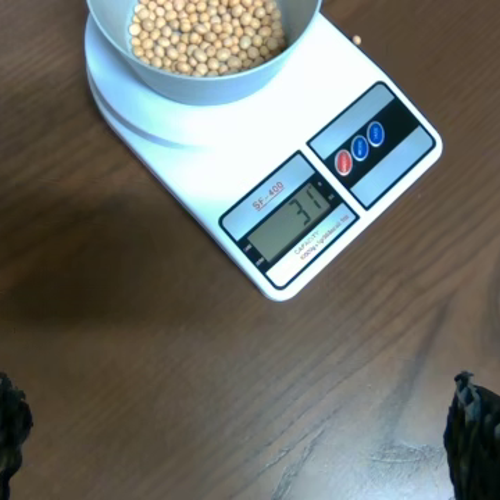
Does the scale at (265, 181) lie closer than 3 inches to the tips of the claw? True or false?
Answer: False.
My fingers need to get to the bowl at (204, 81). Left or right, up or down, forward or back, by how much each in inches?
Answer: 0.7 to the left; 2.0 up; 6.2 forward
